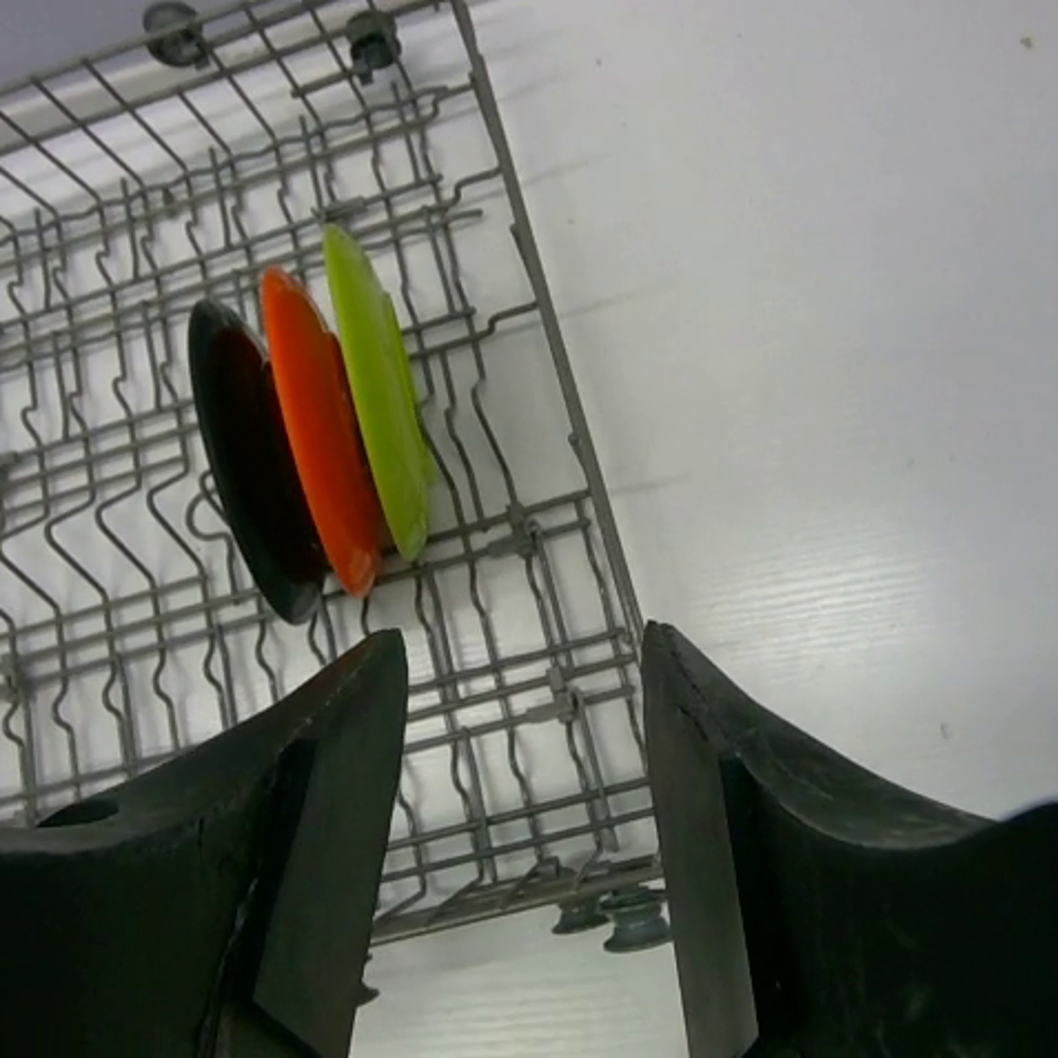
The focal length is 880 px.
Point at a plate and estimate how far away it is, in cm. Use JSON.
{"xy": [236, 409], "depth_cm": 36.2}
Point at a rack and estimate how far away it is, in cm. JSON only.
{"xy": [49, 220], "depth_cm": 52.8}
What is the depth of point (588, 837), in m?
0.409
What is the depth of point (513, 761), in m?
0.414
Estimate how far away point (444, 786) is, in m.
0.422
